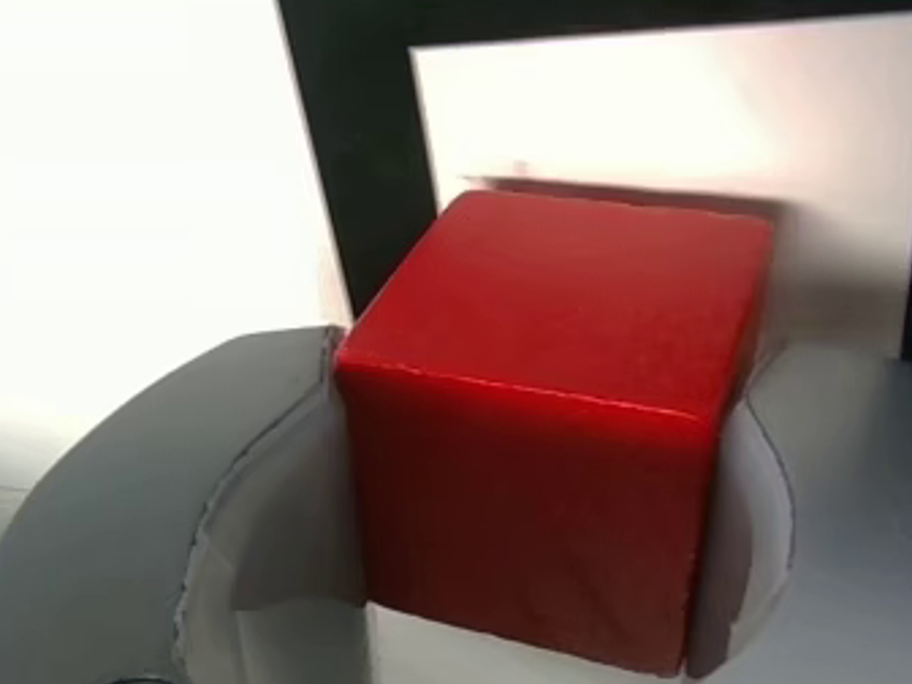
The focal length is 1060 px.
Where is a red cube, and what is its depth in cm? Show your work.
Position in the image: (552, 438)
Edges: (335, 352), (721, 442)
Size in the image = √((721 - 335)² + (442 - 352)²) = 396 px
True size ≈ 3.8 cm
Distance from the camera = focal length · true size / size in the image = 1060 · 3.8 / 396 = 10.2 cm
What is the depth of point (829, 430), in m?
0.090
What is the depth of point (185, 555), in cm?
8.6
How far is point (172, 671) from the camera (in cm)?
7.6
